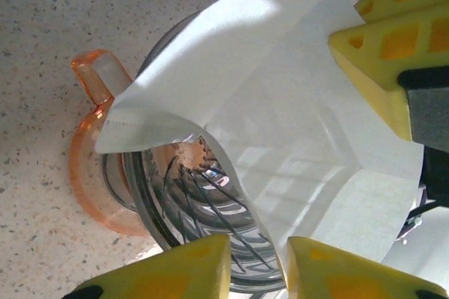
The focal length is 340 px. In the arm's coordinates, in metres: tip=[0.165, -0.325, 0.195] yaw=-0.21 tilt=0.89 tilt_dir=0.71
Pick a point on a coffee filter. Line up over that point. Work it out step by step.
Coffee filter: at (271, 94)
Where the gripper would land: (105, 218)
Gap right in the picture ≈ 0.025 m
Gap up in the picture ≈ 0.055 m
Picture right, in the arm's axes = (cos(yaw), sin(yaw)) = (cos(-0.21), sin(-0.21)) = (0.978, -0.208)
Picture up, in the arm's axes = (-sin(yaw), cos(yaw)) = (0.208, 0.978)
Move = gap right · picture right + gap up · picture up = 0.025 · (0.978, -0.208) + 0.055 · (0.208, 0.978) = (0.036, 0.049) m
Target = tip + move = (0.165, -0.325) + (0.036, 0.049) = (0.201, -0.276) m
Length of the move = √(0.036² + 0.049²) = 0.061 m
Lined up before moving (within 0.02 m)? 0.061 ≥ 0.02, so no
